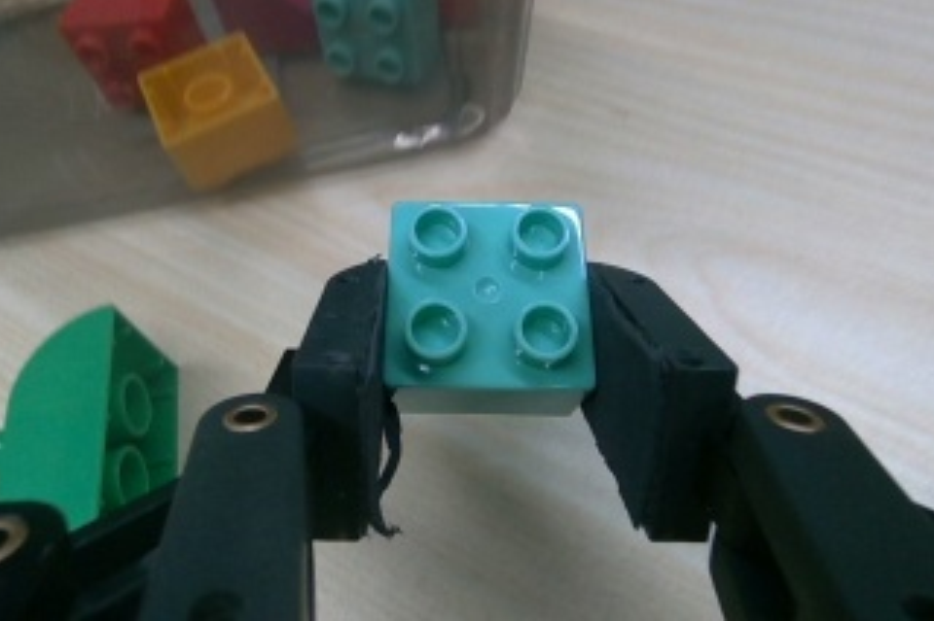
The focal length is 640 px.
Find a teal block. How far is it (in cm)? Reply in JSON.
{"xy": [485, 304], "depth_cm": 9.8}
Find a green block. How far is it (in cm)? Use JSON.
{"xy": [83, 415], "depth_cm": 11.6}
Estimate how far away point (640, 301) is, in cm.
8.7
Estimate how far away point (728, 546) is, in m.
0.069
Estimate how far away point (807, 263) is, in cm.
15.5
